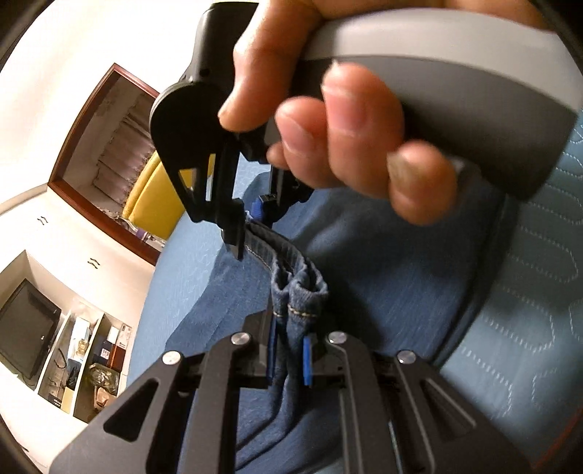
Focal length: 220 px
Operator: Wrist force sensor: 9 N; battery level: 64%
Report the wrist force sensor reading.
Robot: The wrist force sensor reads 9 N.
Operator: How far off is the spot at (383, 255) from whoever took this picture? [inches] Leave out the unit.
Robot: 5.0
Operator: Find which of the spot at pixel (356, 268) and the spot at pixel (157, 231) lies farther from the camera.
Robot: spot at pixel (157, 231)
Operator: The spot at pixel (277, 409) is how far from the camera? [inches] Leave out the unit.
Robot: 4.6
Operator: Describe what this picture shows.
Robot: A hand holds a dark gripper device over bunched dark blue fabric lying on a light blue quilted surface, with white cabinets and shelves in the background.
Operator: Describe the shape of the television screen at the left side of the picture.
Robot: Rectangular, with a flat front
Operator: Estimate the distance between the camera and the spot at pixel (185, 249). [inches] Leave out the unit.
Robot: 25.6
